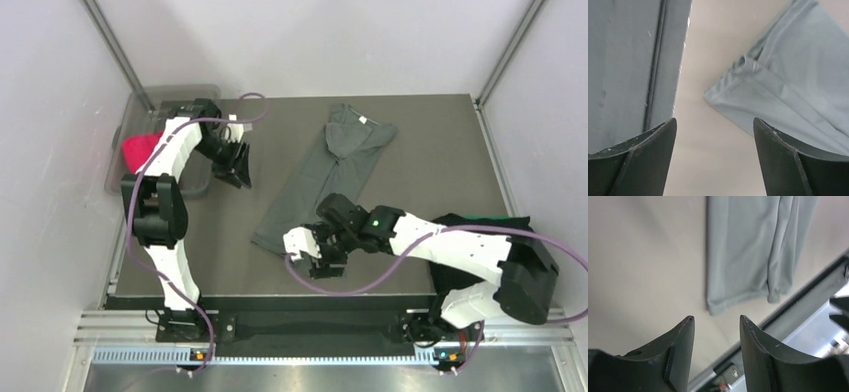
Point 652,264 and the shirt at 749,246: which one is nearer to the camera? Reply in plain English.
Point 652,264 is closer.
Any idea how far point 742,378 is from the shirt at 749,246? Reply in plain English.
Straight line: 16 inches.
distance point 694,297 and point 674,211
Reply in plain English.
approx 5 inches
From this vantage point, how far off is point 832,285? Reply in plain English.
Depth: 21 inches.
Depth of point 674,211 from the viewer? Reply in plain English.
I'd estimate 8 inches.
Find the real distance, not the image one, between point 832,285 and point 652,264. Reply in plain English.
Straight line: 21 inches.
How far from the camera would you say point 694,297 is? Reply in plain English.
11 inches or so.
What's the distance to point 791,305 from the camera position? Reply in plain English.
The depth is 19 inches.
